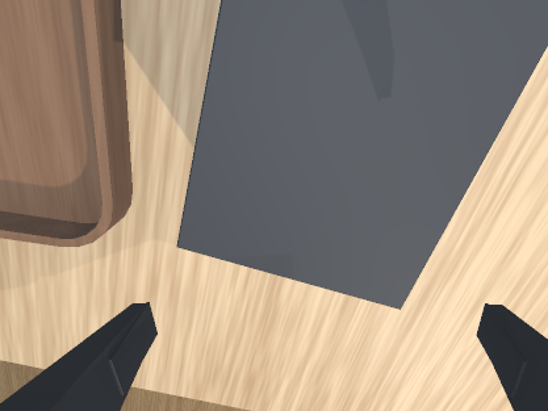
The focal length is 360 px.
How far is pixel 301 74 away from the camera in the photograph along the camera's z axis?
13.5 centimetres

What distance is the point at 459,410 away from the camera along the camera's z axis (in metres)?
0.303

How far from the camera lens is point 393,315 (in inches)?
10.61

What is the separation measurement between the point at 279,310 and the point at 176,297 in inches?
3.17

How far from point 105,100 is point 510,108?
195mm

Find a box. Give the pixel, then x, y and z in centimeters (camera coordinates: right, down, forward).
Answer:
(368, 86), at (3.6, -4.4, 13.3)

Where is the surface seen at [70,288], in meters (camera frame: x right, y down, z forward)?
(-0.155, 0.065, 0.291)

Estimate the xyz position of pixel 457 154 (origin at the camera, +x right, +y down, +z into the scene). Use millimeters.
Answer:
(74, -20, 138)

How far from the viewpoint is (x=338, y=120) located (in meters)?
0.139

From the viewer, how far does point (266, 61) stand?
134mm

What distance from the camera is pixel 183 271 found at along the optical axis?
27.4cm

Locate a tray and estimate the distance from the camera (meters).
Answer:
[8,79], 0.231 meters

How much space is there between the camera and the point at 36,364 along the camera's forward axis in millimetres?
329

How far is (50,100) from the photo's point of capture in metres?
0.233

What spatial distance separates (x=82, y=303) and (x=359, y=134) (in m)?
0.264
